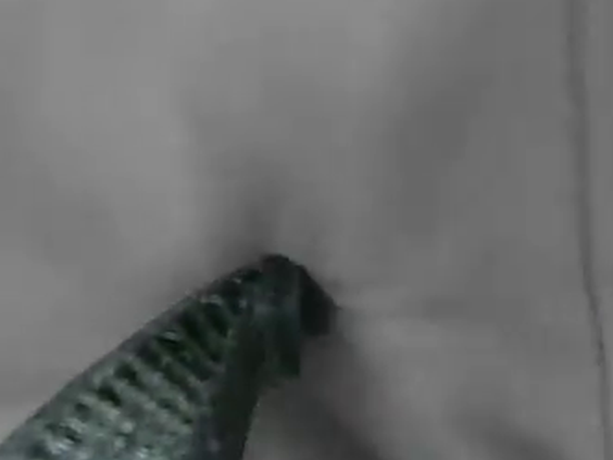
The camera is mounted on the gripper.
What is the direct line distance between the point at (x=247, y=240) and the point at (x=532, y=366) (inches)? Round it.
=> 2 inches
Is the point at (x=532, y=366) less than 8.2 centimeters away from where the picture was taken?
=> no
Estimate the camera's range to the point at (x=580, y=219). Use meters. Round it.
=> 0.11 meters
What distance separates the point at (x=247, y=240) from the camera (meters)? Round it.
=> 0.13 meters
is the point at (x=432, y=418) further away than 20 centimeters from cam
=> no
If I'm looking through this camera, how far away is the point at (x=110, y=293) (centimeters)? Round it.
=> 13 centimeters
